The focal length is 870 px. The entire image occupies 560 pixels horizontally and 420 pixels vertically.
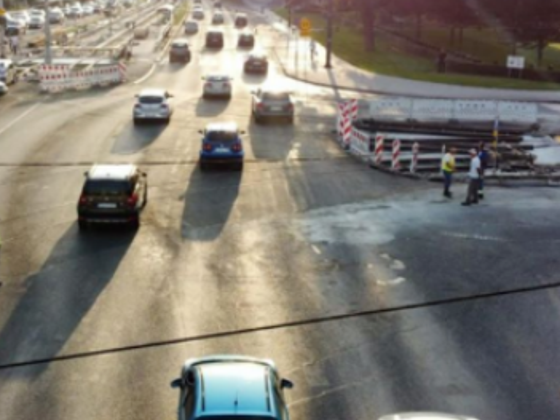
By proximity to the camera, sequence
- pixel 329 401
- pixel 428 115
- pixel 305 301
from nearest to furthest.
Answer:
pixel 329 401 < pixel 305 301 < pixel 428 115

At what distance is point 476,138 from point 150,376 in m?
25.3

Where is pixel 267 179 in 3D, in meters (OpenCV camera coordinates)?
(-0.42, -0.99, 28.23)

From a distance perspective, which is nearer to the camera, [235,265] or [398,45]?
[235,265]

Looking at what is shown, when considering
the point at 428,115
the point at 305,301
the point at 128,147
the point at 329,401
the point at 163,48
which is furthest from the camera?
the point at 163,48

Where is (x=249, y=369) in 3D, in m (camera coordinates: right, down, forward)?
(-0.40, 2.06, 11.32)

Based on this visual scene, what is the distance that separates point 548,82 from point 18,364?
1936 inches

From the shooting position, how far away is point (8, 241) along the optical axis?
21090 millimetres

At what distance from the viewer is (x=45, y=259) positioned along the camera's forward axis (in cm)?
1979

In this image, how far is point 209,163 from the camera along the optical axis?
28946 mm

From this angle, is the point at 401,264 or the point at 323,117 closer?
the point at 401,264

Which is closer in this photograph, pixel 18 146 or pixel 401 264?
pixel 401 264

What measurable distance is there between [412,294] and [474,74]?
44.5m

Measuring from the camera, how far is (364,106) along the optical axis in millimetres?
41363

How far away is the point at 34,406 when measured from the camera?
1295 cm

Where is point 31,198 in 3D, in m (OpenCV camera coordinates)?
(-7.30, -0.32, 25.06)

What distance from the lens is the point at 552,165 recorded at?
32.5 meters

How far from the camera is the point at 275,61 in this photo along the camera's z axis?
64.4 meters

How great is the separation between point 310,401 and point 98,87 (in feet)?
125

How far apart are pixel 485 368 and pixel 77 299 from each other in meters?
7.92

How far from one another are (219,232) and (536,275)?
7.71m

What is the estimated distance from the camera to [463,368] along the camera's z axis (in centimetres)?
1488

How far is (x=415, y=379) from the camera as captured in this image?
14381 millimetres
